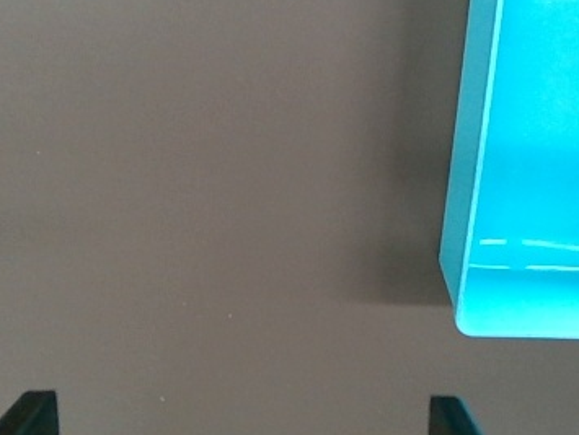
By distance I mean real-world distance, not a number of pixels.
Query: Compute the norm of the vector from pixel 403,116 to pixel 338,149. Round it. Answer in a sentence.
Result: A string stretched from pixel 403,116 to pixel 338,149 would measure 6 centimeters.
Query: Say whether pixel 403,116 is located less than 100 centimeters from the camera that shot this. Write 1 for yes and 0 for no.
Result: 1
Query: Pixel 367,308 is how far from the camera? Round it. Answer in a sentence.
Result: The photo places pixel 367,308 at a depth of 57 centimeters.
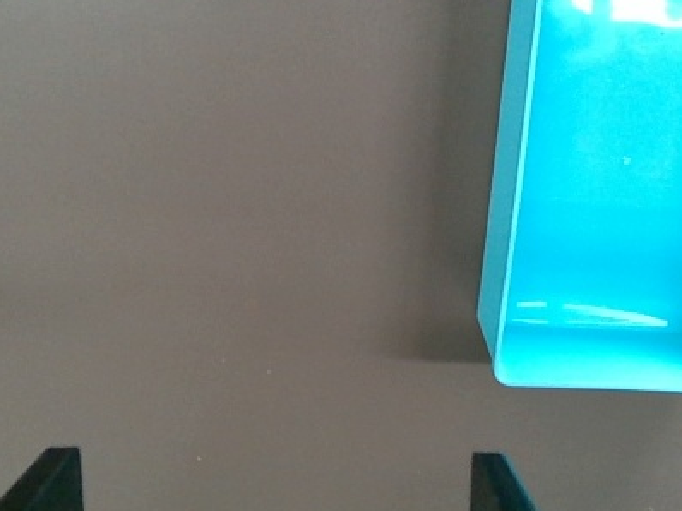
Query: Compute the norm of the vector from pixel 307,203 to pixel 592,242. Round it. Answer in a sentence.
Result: A string stretched from pixel 307,203 to pixel 592,242 would measure 25 centimeters.
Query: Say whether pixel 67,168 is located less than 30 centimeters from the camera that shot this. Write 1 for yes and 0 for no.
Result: 0
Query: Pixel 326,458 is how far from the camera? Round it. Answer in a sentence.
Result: The photo places pixel 326,458 at a depth of 63 centimeters.
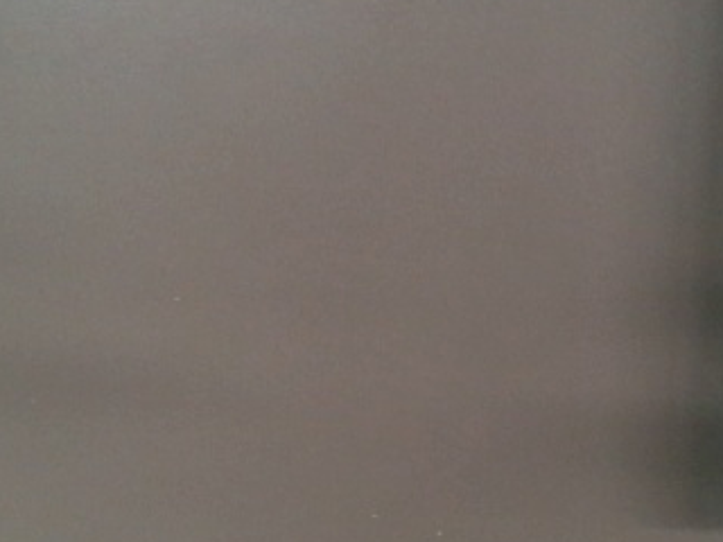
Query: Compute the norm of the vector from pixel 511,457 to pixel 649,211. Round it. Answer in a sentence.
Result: A string stretched from pixel 511,457 to pixel 649,211 would measure 17 centimeters.
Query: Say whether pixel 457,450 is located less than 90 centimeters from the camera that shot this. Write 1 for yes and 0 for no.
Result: 1
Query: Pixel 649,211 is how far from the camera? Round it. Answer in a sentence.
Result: The photo places pixel 649,211 at a depth of 48 centimeters.
